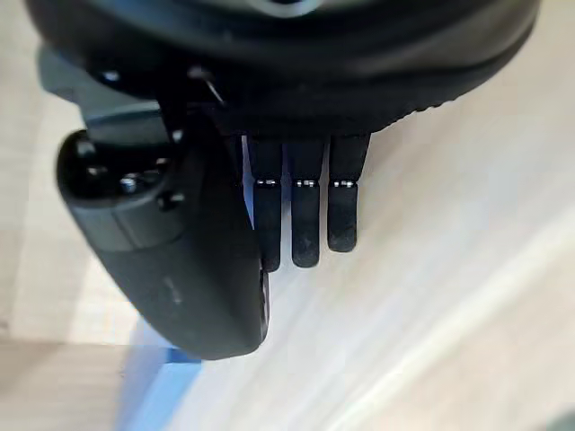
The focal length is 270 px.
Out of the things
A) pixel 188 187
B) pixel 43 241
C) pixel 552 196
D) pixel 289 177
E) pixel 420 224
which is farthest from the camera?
pixel 43 241

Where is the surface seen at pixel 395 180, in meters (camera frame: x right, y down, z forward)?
(0.044, -0.016, 0.115)

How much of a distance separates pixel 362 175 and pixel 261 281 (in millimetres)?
71

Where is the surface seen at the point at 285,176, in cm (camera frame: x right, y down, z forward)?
(-0.3, -2.2, 14.6)

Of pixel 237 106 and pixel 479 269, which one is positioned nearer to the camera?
pixel 237 106

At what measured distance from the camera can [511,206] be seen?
0.083 meters

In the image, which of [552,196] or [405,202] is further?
[405,202]

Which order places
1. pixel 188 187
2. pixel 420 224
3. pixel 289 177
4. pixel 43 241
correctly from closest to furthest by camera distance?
pixel 188 187 → pixel 420 224 → pixel 289 177 → pixel 43 241

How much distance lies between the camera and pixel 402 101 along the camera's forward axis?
60 millimetres

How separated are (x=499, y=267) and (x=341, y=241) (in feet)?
0.188

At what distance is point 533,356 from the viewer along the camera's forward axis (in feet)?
0.258

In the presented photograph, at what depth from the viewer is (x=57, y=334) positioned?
45.5 cm

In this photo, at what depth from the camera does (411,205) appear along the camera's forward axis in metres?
0.108

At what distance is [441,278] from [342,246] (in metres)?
0.042

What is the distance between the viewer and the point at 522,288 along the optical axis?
80 mm

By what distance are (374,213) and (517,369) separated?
0.070m

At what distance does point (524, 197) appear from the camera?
0.265 feet

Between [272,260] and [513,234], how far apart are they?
0.297ft

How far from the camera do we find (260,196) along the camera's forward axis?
12.5cm

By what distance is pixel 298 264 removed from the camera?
13.4 centimetres

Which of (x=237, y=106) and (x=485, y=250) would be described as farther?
(x=485, y=250)

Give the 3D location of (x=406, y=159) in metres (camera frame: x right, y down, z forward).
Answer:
(0.047, -0.024, 0.111)

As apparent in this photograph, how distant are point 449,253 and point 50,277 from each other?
0.530 metres
